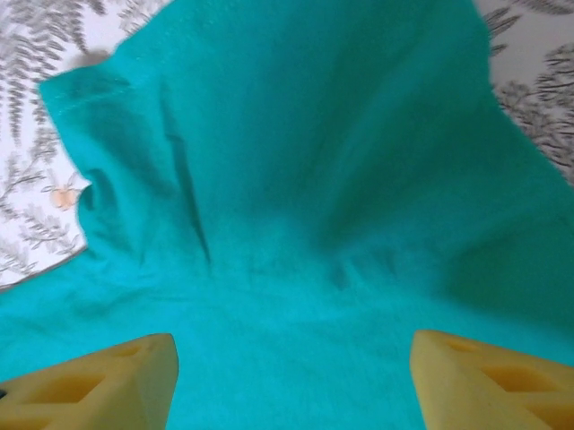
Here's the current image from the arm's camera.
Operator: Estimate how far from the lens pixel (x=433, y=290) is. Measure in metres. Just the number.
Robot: 0.110
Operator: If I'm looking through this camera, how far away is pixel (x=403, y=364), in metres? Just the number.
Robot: 0.117
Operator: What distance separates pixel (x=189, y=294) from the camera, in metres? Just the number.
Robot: 0.145
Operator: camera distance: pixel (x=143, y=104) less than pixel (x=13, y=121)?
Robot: yes
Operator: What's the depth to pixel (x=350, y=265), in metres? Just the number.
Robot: 0.120
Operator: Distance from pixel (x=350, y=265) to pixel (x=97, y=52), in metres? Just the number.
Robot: 0.145
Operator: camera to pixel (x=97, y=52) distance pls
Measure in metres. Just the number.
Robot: 0.155
